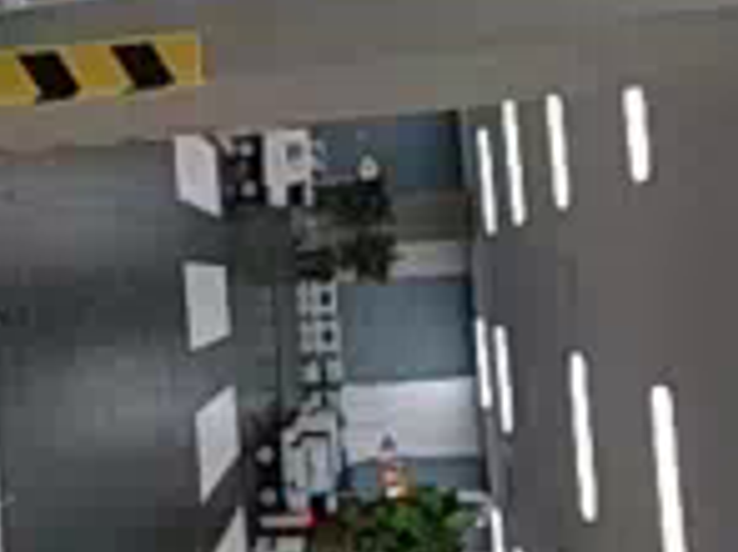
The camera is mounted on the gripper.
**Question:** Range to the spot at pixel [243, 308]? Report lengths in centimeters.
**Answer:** 920.5 centimeters

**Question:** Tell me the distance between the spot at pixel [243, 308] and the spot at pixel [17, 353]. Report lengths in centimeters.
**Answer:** 585.2 centimeters

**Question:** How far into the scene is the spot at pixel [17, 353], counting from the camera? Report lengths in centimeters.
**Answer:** 335.3 centimeters

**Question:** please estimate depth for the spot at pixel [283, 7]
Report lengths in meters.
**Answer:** 2.054 meters

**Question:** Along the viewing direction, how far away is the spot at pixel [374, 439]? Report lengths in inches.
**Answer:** 386.5 inches

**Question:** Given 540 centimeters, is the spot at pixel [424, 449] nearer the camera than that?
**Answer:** no

